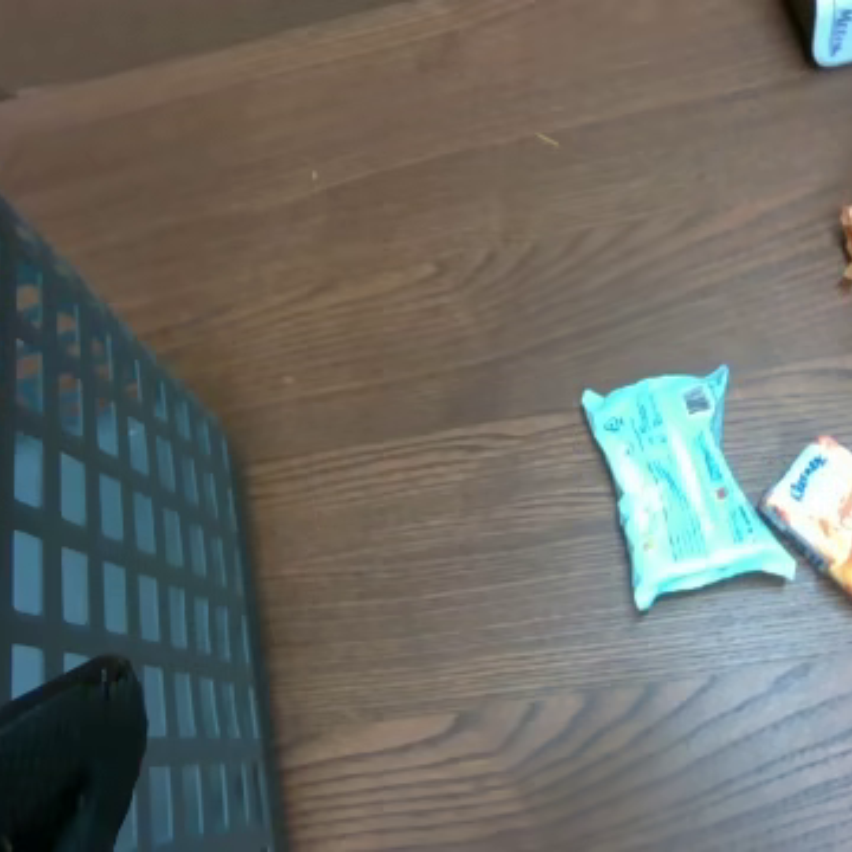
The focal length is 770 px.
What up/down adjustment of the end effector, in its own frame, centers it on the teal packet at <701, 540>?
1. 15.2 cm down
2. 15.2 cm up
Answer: 1
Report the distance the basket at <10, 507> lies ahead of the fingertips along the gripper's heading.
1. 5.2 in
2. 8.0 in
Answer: 1
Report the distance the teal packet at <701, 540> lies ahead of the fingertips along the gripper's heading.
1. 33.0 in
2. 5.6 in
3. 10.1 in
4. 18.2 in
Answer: 3
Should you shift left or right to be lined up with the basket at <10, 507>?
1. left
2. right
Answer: 1
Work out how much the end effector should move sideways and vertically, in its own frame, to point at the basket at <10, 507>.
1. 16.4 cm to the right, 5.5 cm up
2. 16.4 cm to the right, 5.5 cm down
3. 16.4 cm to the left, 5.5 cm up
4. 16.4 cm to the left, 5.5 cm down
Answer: 4
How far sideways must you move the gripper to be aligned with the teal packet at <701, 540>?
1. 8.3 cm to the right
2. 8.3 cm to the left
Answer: 1
